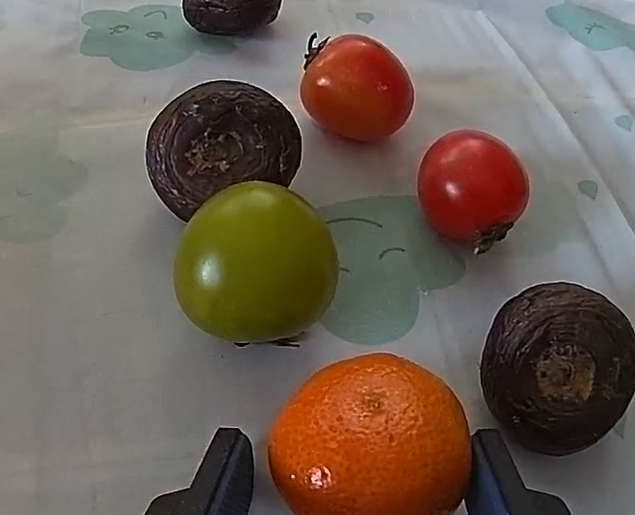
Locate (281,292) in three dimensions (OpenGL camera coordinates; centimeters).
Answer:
(-0.7, -0.7, -12.0)

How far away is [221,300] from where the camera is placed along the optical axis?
0.12 metres

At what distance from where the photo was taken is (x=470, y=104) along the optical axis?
200 mm

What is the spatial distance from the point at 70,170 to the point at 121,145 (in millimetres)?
18

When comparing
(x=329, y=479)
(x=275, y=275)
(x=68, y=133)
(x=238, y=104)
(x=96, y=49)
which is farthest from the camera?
(x=96, y=49)

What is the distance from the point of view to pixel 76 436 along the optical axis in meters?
0.12

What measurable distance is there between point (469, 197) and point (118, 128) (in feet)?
0.36

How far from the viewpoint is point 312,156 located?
0.583ft

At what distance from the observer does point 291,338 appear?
14.4 cm

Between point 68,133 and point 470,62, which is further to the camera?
point 470,62

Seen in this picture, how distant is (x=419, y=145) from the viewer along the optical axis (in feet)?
0.61

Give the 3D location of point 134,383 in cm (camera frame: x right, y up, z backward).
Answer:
(-4.4, -3.0, -13.3)

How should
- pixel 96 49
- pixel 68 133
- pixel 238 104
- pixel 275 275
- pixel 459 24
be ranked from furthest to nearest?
1. pixel 459 24
2. pixel 96 49
3. pixel 68 133
4. pixel 238 104
5. pixel 275 275

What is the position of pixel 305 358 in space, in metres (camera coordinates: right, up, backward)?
(-0.003, -0.025, -0.141)

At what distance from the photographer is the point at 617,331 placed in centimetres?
12.2

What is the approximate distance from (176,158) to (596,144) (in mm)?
150

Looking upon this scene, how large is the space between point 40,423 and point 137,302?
4.0 cm

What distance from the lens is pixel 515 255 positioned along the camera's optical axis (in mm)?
165

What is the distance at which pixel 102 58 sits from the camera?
0.641 feet

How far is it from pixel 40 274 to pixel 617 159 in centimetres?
19.7

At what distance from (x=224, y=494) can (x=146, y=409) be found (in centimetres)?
4.2

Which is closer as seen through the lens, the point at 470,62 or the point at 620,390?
the point at 620,390

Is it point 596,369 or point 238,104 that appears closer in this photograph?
point 596,369
